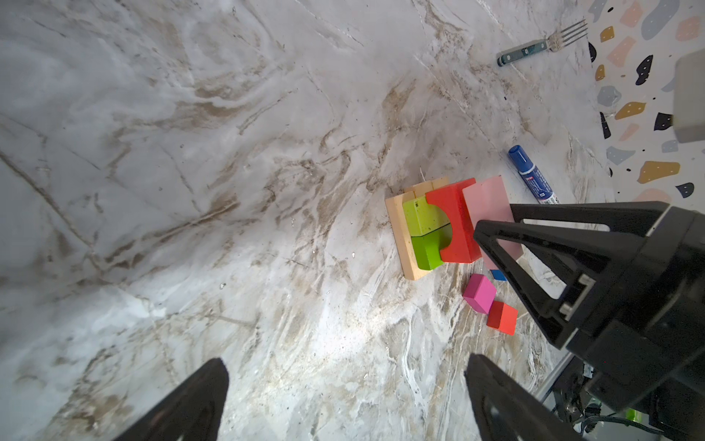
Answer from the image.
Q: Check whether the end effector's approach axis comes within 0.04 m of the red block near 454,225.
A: no
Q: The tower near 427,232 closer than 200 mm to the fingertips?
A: yes
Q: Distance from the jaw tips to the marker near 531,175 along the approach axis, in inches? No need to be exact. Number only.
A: 10
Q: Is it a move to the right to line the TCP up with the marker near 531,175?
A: yes
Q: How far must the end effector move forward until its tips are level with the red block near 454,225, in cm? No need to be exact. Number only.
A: 12
